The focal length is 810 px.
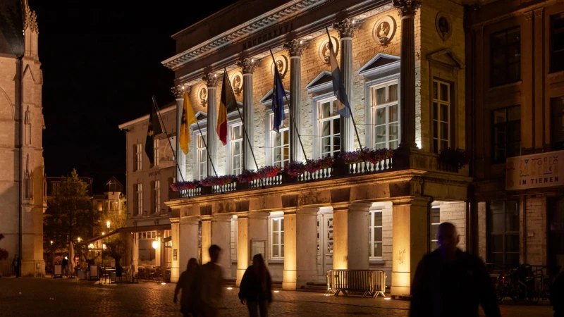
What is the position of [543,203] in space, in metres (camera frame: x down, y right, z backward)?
(1.38, 7.95, -24.78)

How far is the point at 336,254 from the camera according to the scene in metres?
28.5

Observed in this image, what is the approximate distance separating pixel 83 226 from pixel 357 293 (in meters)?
50.6

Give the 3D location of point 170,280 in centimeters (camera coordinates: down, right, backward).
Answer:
(603, -547, -4012)

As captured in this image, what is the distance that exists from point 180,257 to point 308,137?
1074 cm

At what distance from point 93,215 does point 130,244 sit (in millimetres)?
26300

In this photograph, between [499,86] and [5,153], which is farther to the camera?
[5,153]

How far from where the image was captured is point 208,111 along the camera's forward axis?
125 ft

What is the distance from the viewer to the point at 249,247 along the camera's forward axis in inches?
1329

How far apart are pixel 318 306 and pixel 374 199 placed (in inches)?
216

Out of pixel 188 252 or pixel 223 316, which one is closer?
pixel 223 316

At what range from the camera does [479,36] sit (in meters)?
27.3

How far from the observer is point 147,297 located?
27688 mm

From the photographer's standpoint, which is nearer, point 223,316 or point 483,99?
point 223,316

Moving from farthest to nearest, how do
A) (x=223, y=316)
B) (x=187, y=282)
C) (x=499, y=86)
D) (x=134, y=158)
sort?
(x=134, y=158), (x=499, y=86), (x=223, y=316), (x=187, y=282)

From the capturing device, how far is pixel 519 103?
1015 inches

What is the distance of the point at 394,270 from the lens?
85.7ft

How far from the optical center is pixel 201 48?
1505 inches

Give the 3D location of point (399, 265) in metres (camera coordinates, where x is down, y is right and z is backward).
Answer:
(3.42, 3.74, -25.92)

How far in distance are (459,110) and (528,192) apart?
389 cm

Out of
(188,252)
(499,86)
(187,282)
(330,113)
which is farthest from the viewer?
(188,252)

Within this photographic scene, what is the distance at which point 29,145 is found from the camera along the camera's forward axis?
5634 cm

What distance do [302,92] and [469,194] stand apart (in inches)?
331
